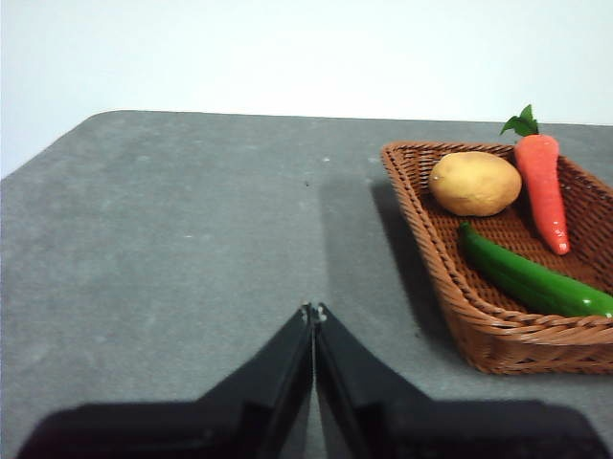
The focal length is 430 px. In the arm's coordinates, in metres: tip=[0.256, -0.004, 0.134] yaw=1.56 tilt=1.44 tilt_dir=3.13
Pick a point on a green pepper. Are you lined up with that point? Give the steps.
Green pepper: at (527, 277)
Where the gripper would land if it went straight down: below the picture
Error right in the picture ≈ 0.154 m
Error up in the picture ≈ 0.151 m
Picture right, in the arm's axes = (cos(yaw), sin(yaw)) = (cos(1.56), sin(1.56)) = (0.011, 1.000)
Picture up, in the arm's axes = (-sin(yaw), cos(yaw)) = (-1.000, 0.011)
Move = error right × picture right + error up × picture up = 0.154 × (0.011, 1.000) + 0.151 × (-1.000, 0.011) = (-0.149, 0.156) m
Target = tip + move = (0.256, -0.004) + (-0.149, 0.156) = (0.107, 0.152) m
Length of the move = √((-0.149)² + 0.156²) = 0.216 m
Lined up (within 0.02 m)? 0.216 ≥ 0.02, so no
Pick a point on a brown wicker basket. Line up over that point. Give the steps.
Brown wicker basket: at (450, 288)
Where the gripper would land if it went straight down: below the picture
Error right in the picture ≈ 0.084 m
Error up in the picture ≈ 0.108 m
Picture right, in the arm's axes = (cos(yaw), sin(yaw)) = (cos(1.56), sin(1.56)) = (0.011, 1.000)
Picture up, in the arm's axes = (-sin(yaw), cos(yaw)) = (-1.000, 0.011)
Move = error right × picture right + error up × picture up = 0.084 × (0.011, 1.000) + 0.108 × (-1.000, 0.011) = (-0.107, 0.085) m
Target = tip + move = (0.256, -0.004) + (-0.107, 0.085) = (0.149, 0.081) m
Length of the move = √((-0.107)² + 0.085²) = 0.137 m
Lined up before the move (within 0.02 m)? 0.137 ≥ 0.02, so no
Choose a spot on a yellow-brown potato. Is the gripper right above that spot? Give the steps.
Yellow-brown potato: at (476, 183)
Where the gripper would land if it went straight down: below the picture
Error right in the picture ≈ 0.146 m
Error up in the picture ≈ 0.258 m
Picture right, in the arm's axes = (cos(yaw), sin(yaw)) = (cos(1.56), sin(1.56)) = (0.011, 1.000)
Picture up, in the arm's axes = (-sin(yaw), cos(yaw)) = (-1.000, 0.011)
Move = error right × picture right + error up × picture up = 0.146 × (0.011, 1.000) + 0.258 × (-1.000, 0.011) = (-0.256, 0.149) m
Target = tip + move = (0.256, -0.004) + (-0.256, 0.149) = (0.000, 0.145) m
Length of the move = √((-0.256)² + 0.149²) = 0.296 m
Lined up (within 0.02 m)? 0.296 ≥ 0.02, so no
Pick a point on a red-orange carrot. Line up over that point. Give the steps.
Red-orange carrot: at (543, 187)
Where the gripper would land if it went straight down: below the picture
Error right in the picture ≈ 0.214 m
Error up in the picture ≈ 0.270 m
Picture right, in the arm's axes = (cos(yaw), sin(yaw)) = (cos(1.56), sin(1.56)) = (0.011, 1.000)
Picture up, in the arm's axes = (-sin(yaw), cos(yaw)) = (-1.000, 0.011)
Move = error right × picture right + error up × picture up = 0.214 × (0.011, 1.000) + 0.270 × (-1.000, 0.011) = (-0.268, 0.217) m
Target = tip + move = (0.256, -0.004) + (-0.268, 0.217) = (-0.012, 0.213) m
Length of the move = √((-0.268)² + 0.217²) = 0.345 m
Lined up before the move (within 0.02 m)? 0.345 ≥ 0.02, so no
